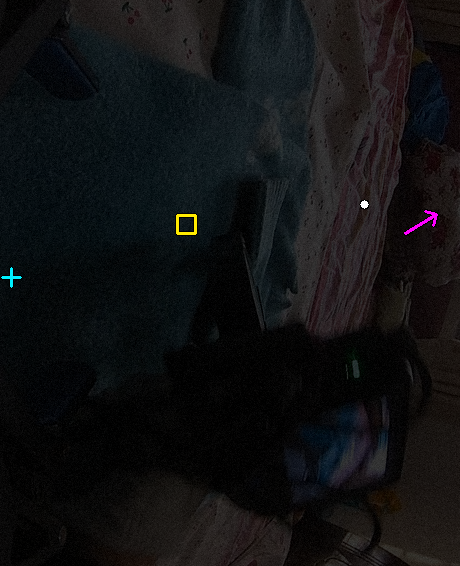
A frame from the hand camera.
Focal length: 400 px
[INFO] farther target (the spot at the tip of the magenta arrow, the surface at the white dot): spot at the tip of the magenta arrow
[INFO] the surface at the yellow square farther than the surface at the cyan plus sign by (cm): 9.0
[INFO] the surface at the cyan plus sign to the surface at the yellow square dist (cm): 11.7
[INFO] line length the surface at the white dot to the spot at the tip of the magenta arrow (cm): 93.7
